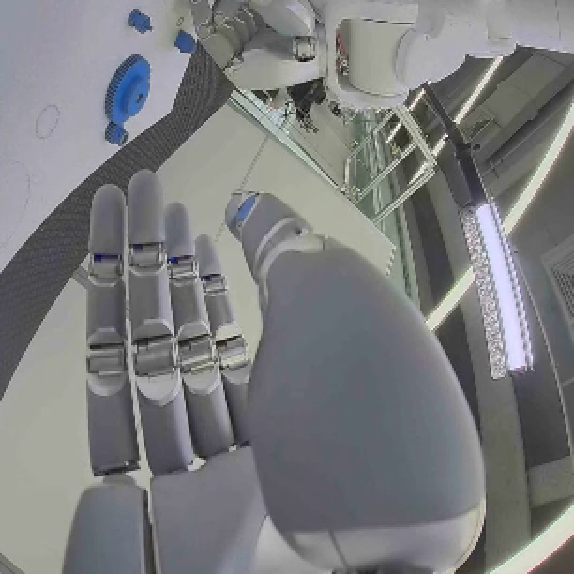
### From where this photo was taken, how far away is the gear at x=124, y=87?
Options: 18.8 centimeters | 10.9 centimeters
18.8 centimeters

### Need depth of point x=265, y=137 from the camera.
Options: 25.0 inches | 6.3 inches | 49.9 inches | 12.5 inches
49.9 inches

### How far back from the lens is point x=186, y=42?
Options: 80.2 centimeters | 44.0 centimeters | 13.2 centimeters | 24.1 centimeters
24.1 centimeters

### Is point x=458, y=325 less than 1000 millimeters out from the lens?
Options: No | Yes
No

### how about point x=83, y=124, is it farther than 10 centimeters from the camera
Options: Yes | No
Yes

